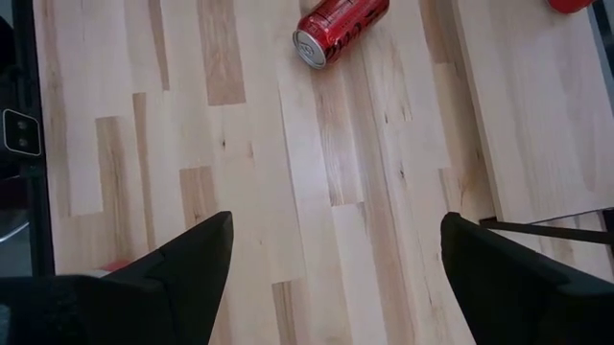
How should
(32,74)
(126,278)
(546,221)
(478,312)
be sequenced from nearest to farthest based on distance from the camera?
(126,278), (478,312), (32,74), (546,221)

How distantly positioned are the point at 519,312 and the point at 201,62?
40.4 centimetres

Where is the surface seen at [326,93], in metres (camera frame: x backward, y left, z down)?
(-0.408, -0.022, -0.106)

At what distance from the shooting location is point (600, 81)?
1.392 ft

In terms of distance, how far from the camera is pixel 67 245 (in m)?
0.341

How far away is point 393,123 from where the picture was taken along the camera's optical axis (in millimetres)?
417

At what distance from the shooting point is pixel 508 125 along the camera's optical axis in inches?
15.53

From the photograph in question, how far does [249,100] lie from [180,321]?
1.146ft

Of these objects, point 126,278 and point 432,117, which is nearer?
point 126,278

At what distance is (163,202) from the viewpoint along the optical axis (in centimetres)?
36.2

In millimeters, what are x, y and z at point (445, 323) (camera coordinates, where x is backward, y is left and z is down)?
(-394, -173, 191)

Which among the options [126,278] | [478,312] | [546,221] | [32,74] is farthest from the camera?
[546,221]

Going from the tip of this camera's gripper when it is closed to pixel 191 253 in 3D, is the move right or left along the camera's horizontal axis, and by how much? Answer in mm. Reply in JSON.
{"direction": "left", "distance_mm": 38}

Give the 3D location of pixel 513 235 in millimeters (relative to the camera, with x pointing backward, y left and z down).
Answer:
(-426, -281, 84)

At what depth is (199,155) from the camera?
1.227 feet

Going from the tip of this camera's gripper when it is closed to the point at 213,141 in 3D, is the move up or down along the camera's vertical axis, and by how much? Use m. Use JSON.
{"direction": "up", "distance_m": 0.058}

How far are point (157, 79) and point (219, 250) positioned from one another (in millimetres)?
357

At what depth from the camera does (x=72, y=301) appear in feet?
0.130

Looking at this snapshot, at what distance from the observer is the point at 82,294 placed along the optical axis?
0.042 metres

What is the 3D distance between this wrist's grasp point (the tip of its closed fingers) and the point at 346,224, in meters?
0.288

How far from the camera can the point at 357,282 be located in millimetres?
384

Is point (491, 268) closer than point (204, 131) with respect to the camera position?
Yes

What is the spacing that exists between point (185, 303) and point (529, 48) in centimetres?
51.0

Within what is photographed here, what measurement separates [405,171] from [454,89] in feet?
0.462

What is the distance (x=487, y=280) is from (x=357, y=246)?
31.6 cm

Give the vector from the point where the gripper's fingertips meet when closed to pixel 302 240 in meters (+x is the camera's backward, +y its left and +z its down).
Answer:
(-0.271, 0.020, 0.062)

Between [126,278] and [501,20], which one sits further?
[501,20]
